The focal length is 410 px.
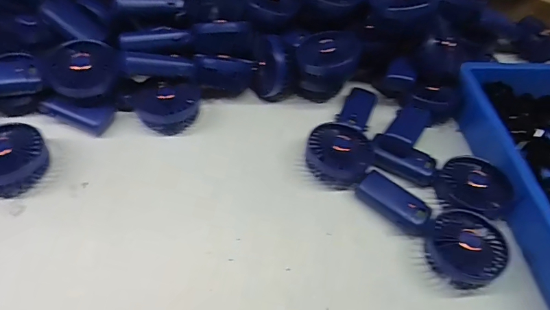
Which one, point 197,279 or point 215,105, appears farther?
point 215,105

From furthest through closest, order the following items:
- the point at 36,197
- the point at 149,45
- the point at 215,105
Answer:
the point at 215,105, the point at 149,45, the point at 36,197

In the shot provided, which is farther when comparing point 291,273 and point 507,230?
point 507,230

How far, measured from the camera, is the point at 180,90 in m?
0.562

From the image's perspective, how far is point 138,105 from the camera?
0.573 meters

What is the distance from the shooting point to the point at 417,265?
0.485 meters

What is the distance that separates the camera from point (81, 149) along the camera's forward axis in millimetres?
539

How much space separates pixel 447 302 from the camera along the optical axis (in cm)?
46.4

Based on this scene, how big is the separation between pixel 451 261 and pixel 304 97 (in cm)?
31.8

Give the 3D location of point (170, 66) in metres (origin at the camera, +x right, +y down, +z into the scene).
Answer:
(-0.137, -0.116, 0.540)

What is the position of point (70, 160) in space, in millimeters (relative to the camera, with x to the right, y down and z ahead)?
(-262, 7, 528)

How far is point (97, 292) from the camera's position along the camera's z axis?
1.456 feet

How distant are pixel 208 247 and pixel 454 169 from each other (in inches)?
12.87

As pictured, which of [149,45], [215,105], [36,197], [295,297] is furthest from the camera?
[215,105]

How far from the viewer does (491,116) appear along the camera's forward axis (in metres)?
0.560

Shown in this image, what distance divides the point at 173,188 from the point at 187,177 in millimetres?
23

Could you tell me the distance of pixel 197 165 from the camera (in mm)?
549

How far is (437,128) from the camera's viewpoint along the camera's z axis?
648 millimetres

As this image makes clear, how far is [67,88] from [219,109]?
20.5 cm

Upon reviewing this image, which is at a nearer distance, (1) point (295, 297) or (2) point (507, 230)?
(1) point (295, 297)

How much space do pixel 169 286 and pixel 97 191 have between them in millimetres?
157

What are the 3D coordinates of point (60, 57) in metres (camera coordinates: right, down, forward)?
(-0.280, -0.127, 0.540)

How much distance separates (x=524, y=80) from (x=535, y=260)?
0.953 feet
